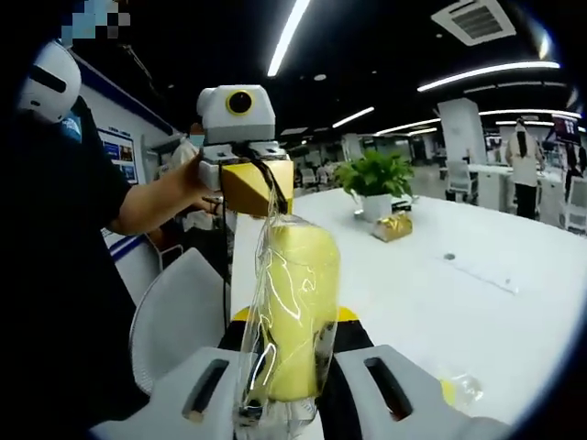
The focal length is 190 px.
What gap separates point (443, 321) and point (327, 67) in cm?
374.8

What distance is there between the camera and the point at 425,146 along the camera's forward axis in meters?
4.15

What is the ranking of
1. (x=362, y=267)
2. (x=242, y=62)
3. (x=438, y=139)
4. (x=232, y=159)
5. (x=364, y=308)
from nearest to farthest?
(x=232, y=159) < (x=364, y=308) < (x=362, y=267) < (x=242, y=62) < (x=438, y=139)

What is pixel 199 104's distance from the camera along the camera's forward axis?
17.3cm

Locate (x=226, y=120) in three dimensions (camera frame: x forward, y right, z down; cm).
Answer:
(16.4, -6.7, -9.5)

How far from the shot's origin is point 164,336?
0.681 ft

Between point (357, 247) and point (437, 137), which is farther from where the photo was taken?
point (437, 137)

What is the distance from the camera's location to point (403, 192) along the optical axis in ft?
2.42

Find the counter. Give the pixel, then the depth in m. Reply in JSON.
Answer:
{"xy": [440, 302], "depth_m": 0.288}

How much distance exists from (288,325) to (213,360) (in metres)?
0.03

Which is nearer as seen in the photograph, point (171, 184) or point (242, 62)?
point (171, 184)

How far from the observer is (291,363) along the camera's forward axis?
6.0cm

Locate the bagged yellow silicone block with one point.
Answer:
[298,312]

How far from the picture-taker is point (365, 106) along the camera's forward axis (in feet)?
13.94

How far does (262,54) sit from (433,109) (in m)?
4.59

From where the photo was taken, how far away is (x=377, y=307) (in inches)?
13.69

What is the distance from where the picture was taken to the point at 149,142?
2.14 metres

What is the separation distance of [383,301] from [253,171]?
1.279ft

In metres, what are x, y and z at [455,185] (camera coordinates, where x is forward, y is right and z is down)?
(2.338, 2.611, -0.525)
